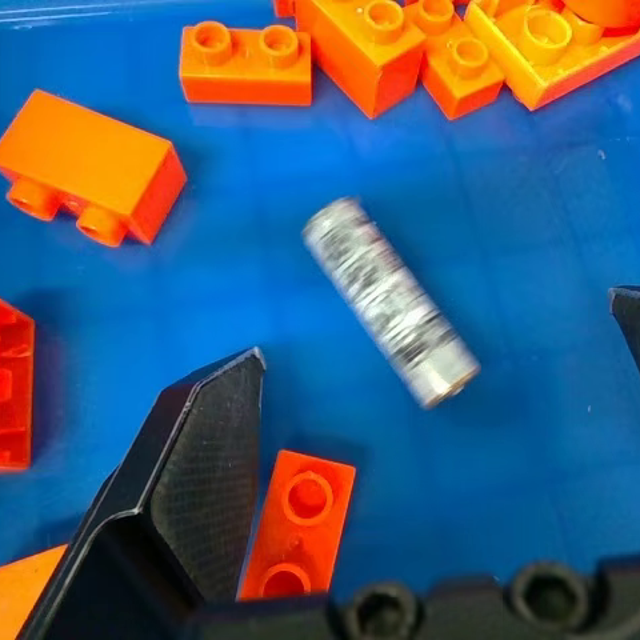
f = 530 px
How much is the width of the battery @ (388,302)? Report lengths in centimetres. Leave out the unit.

1.5

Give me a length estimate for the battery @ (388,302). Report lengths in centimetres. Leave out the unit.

5.1

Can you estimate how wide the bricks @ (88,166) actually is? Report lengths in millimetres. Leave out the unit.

23

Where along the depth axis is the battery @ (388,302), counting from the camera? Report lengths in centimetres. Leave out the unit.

11.5

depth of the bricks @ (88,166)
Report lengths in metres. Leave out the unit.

0.112

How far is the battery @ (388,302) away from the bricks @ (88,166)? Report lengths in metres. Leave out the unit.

0.071

